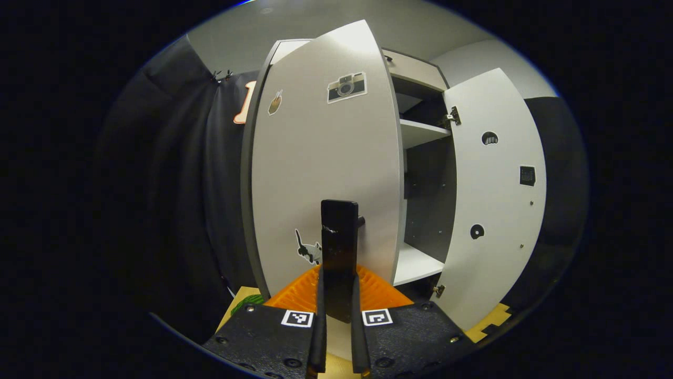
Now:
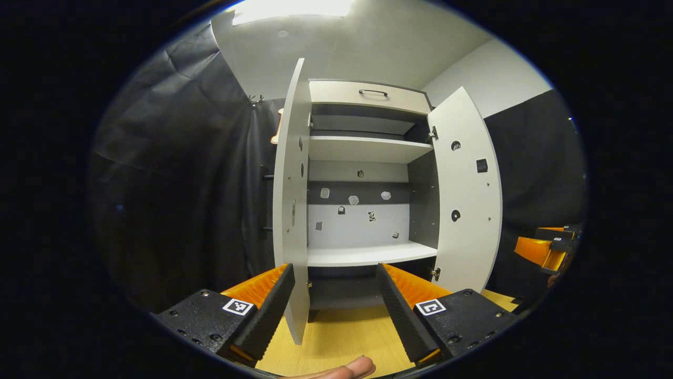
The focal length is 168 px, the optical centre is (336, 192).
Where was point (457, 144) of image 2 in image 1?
[492, 137]
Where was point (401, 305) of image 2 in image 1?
on the gripper
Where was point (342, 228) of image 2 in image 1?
hidden
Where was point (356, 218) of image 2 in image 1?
hidden
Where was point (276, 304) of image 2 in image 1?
on the gripper
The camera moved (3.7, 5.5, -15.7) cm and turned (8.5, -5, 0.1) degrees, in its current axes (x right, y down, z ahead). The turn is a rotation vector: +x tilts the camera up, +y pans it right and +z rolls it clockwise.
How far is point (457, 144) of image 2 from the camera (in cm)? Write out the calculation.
In image 1: (492, 137)
Lens distortion: too large to triangulate
Depth: about 42.5 cm
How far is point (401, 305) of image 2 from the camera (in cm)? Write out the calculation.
In image 1: it moves with the camera, so can't triangulate
Depth: about 7.3 cm
